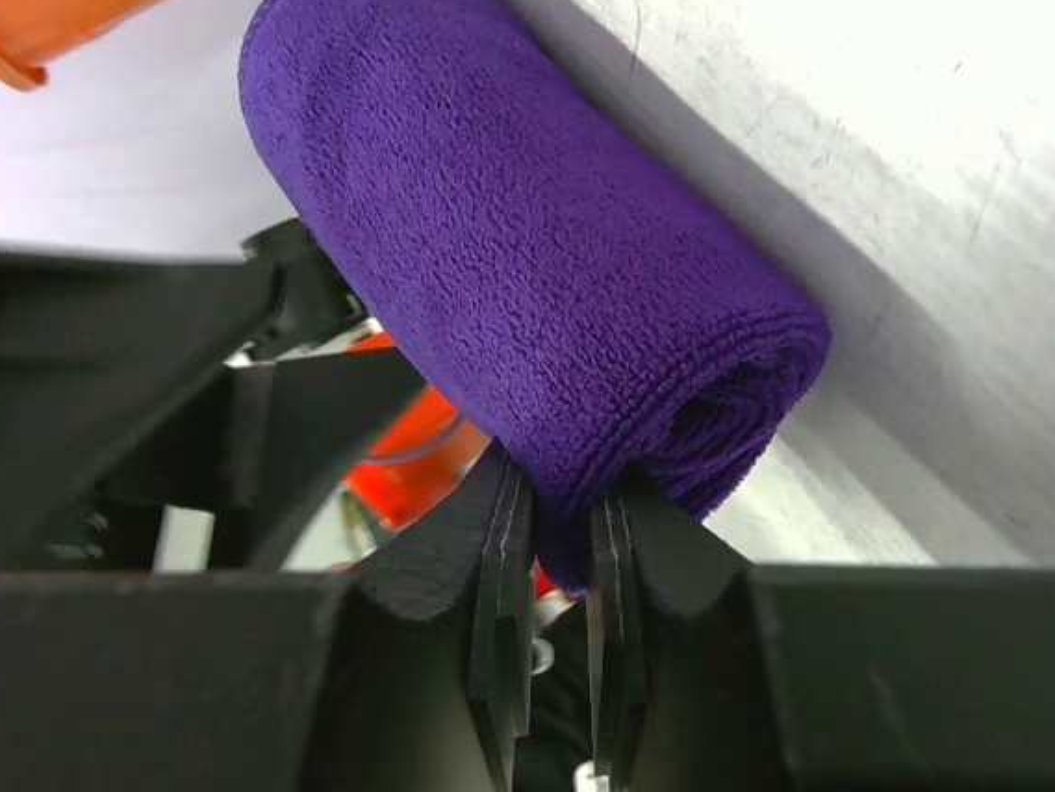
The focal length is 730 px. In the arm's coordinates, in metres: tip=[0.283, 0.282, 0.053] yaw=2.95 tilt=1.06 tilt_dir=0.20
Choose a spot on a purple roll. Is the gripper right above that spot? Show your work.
Purple roll: at (516, 236)
Spot straight below the gripper: (743, 323)
Offset right in the picture: about -0.023 m
Offset up in the picture: about 0.039 m
Picture right, in the arm's axes = (cos(yaw), sin(yaw)) = (cos(2.95), sin(2.95)) = (-0.982, 0.190)
Picture up, in the arm's axes = (-sin(yaw), cos(yaw)) = (-0.190, -0.982)
Move = offset right * picture right + offset up * picture up = -0.023 * (-0.982, 0.190) + 0.039 * (-0.190, -0.982) = (0.015, -0.043) m
New position = tip + move = (0.283, 0.282) + (0.015, -0.043) = (0.298, 0.239) m
Distance to move = sqrt(0.015^2 + (-0.043)^2) = 0.046 m
Lined up (within 0.02 m)? 0.046 >= 0.02, so no
